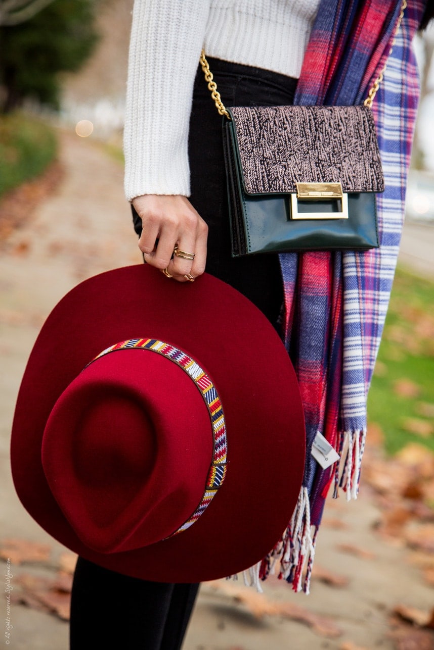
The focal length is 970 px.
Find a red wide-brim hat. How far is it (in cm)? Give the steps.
Pixel: (159, 428)
Endpoints: (107, 272), (211, 579)
Size in pixels = sqrt((211 - 107)^2 + (579 - 272)^2) = 324 px
Physical size ≈ 36.3 cm
Distance = focal length * physical size / size in pixels = 970 * 36.3 / 324 = 108.7 cm
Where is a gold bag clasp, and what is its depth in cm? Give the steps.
Pixel: (319, 196)
Endpoints: (291, 199), (347, 200)
Size in pixels = sqrt((347 - 291)^2 + (200 - 199)^2) = 56 px
Physical size ≈ 6.5 cm
Distance = focal length * physical size / size in pixels = 970 * 6.5 / 56 = 112.6 cm
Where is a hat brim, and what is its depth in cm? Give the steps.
Pixel: (237, 387)
Endpoints: (92, 278), (266, 553)
Size in pixels = sqrt((266 - 92)^2 + (553 - 278)^2) = 325 px
Physical size ≈ 36.8 cm
Distance = focal length * physical size / size in pixels = 970 * 36.8 / 325 = 109.8 cm
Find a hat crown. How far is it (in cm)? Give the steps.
Pixel: (128, 448)
Endpoints: (115, 552), (143, 339)
Size in pixels = sqrt((143 - 115)^2 + (552 - 339)^2) = 215 px
Physical size ≈ 22.5 cm
Distance = focal length * physical size / size in pixels = 970 * 22.5 / 215 = 101.5 cm
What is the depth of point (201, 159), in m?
1.12
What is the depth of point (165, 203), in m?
1.06
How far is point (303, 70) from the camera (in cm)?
111.5
